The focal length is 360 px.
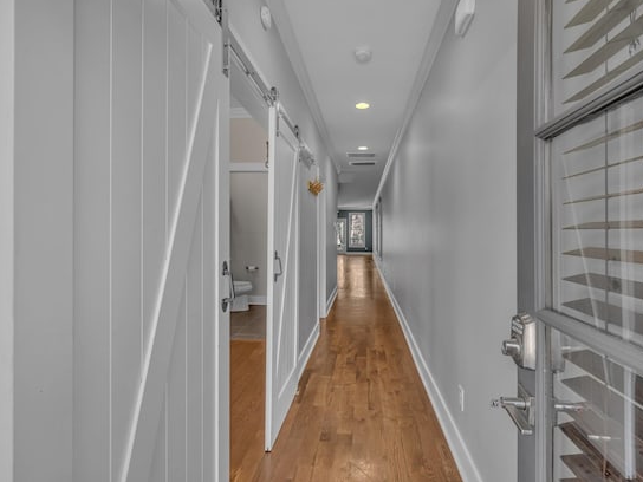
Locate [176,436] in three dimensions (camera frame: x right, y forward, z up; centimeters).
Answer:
(-42, 107, -57)

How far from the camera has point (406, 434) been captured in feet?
7.08

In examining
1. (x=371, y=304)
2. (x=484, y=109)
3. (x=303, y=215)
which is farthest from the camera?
(x=371, y=304)

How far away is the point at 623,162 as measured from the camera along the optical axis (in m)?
0.51

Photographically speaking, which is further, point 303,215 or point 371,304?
point 371,304

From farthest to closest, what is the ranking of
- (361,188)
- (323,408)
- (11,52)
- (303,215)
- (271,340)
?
1. (361,188)
2. (303,215)
3. (323,408)
4. (271,340)
5. (11,52)

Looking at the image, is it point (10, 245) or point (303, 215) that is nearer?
point (10, 245)

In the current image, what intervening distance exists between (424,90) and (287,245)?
6.08ft

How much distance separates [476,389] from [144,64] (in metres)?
1.78

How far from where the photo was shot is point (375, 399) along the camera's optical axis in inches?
103

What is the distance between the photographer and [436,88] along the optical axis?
2.55 metres

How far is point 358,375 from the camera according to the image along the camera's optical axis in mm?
3088

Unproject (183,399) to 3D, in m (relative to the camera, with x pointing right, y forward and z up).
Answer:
(-0.42, 1.11, -0.49)

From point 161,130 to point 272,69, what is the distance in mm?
1451

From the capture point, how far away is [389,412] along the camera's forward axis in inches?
95.4

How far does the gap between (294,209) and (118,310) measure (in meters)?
1.95

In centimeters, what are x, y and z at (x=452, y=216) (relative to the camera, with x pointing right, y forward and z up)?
(78, 208, 14)

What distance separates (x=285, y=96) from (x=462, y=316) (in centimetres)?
190

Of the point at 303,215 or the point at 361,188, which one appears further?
the point at 361,188

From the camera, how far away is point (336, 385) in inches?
113

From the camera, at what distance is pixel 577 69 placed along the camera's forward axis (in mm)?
606

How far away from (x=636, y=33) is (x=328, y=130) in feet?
15.3

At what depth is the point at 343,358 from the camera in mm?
3498
